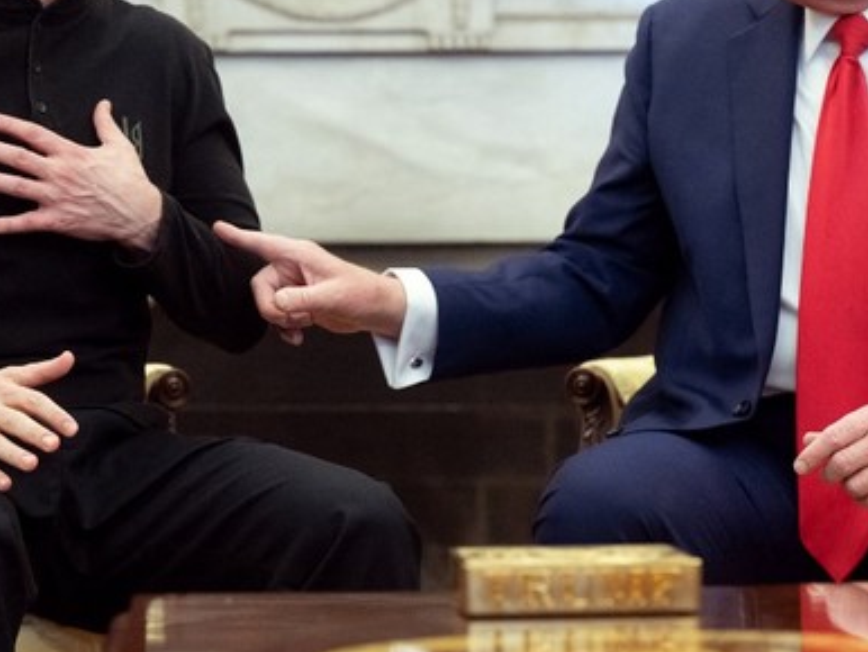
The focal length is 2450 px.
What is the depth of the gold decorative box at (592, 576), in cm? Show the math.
Opposite edges: (456, 583), (701, 578)
Physical size ~ 21.0 cm
Size in pixels = sqrt((701 - 456)**2 + (583 - 578)**2) = 245 px
Depth = focal length * physical size / size in pixels = 2450 * 21.0 / 245 = 210.0 cm
